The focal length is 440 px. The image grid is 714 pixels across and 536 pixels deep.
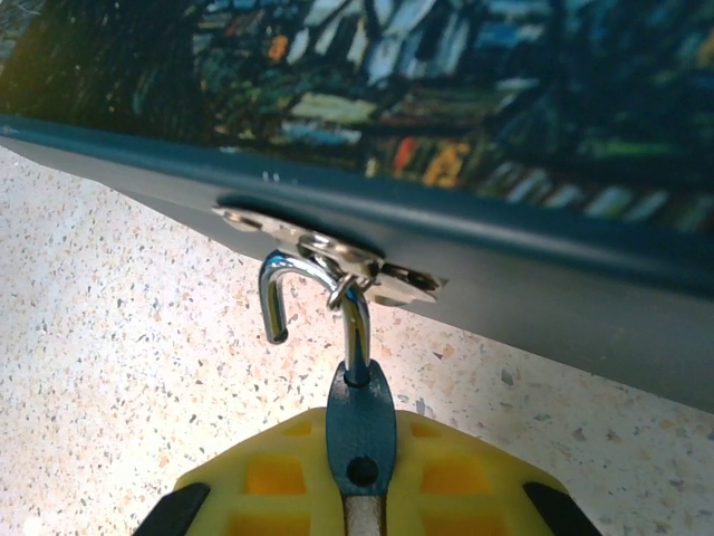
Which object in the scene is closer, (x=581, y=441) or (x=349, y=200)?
(x=349, y=200)

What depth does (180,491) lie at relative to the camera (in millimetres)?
61

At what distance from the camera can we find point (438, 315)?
0.12 metres

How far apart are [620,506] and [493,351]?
0.04 meters

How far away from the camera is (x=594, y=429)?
10.6 centimetres

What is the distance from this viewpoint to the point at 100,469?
196 mm

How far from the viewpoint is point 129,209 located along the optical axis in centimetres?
21.2

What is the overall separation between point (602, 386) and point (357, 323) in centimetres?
7.1

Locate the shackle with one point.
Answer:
[271,302]

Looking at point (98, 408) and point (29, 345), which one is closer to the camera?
point (98, 408)

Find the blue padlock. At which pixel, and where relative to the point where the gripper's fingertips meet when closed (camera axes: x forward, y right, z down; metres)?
[359, 419], offset (-0.019, -0.001, -0.010)

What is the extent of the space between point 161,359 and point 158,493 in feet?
0.18

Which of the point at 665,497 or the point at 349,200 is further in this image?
the point at 665,497

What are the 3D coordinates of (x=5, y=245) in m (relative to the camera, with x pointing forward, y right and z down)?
(0.273, -0.224, -0.017)

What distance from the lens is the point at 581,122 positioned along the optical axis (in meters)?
0.04

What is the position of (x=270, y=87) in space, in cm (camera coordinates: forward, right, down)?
(5.8, -1.2, -2.5)

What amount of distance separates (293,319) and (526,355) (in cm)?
7.8

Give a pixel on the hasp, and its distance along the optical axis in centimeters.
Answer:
(407, 279), 6.8 centimeters

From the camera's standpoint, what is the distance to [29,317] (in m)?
0.25

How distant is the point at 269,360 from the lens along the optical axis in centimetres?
15.8
